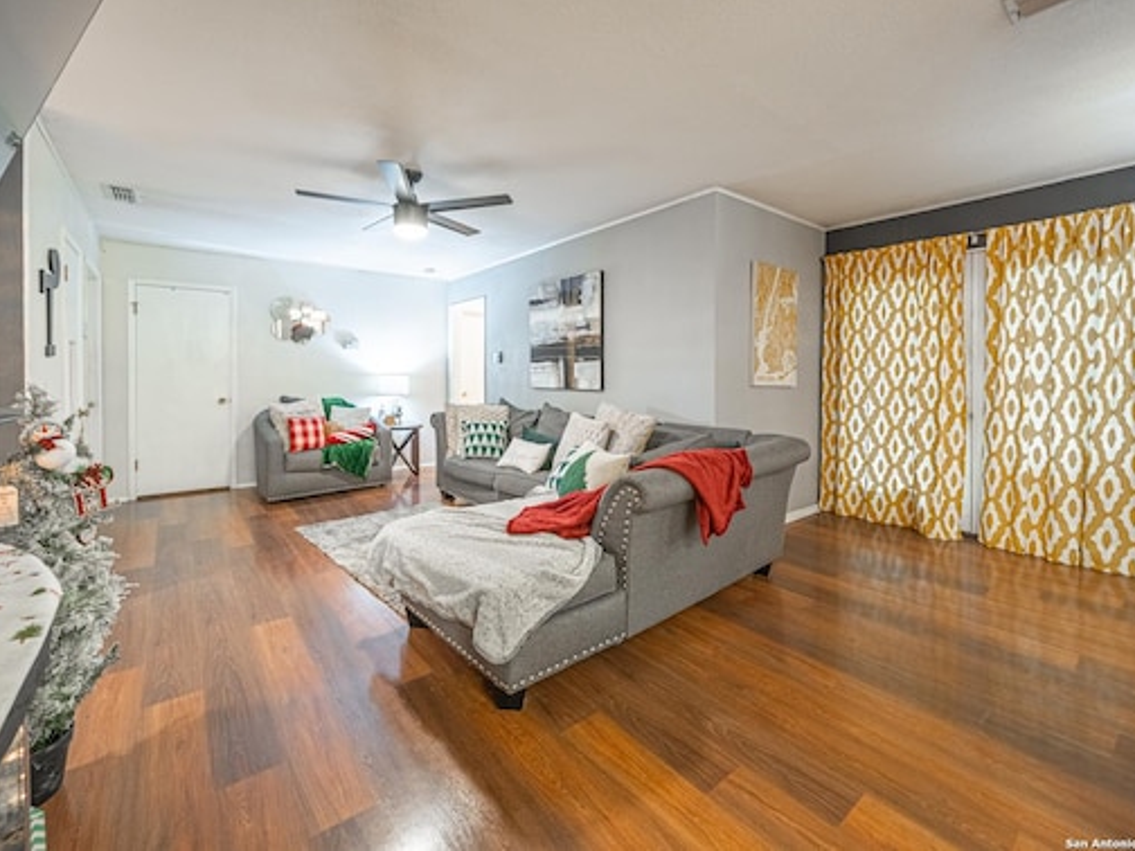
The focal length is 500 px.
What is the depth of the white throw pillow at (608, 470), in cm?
290.4
